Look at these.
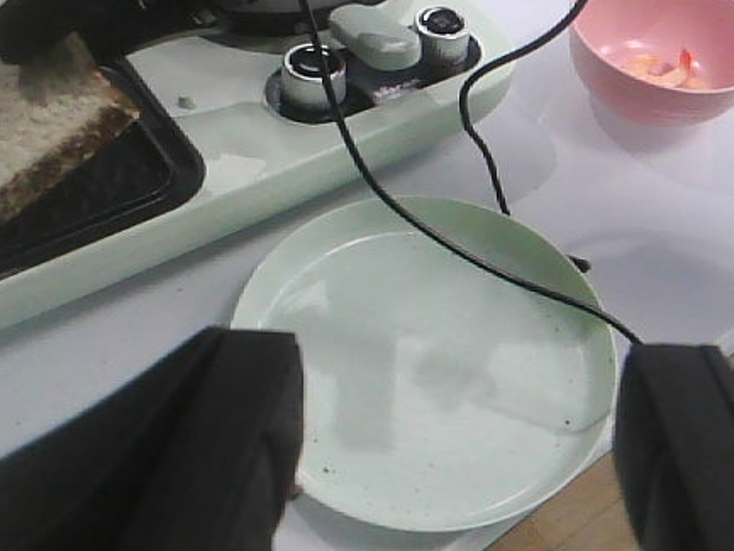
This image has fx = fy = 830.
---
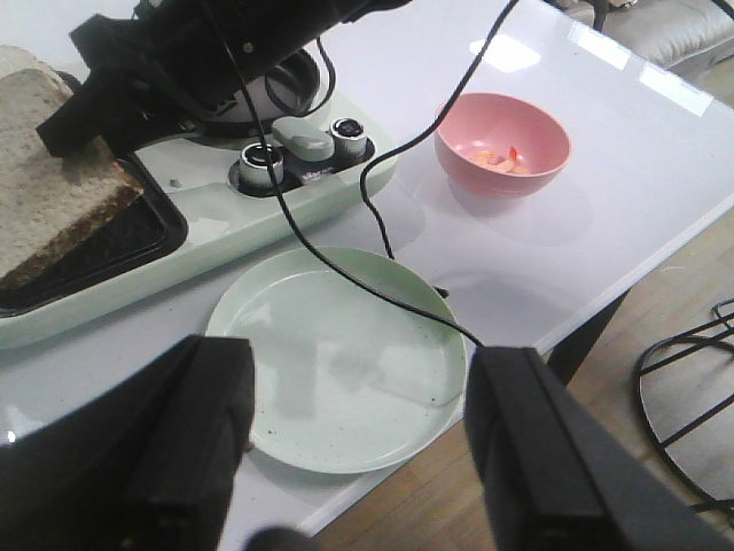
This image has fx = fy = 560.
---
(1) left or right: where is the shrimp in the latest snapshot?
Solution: right
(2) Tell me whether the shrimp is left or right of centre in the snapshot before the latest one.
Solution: right
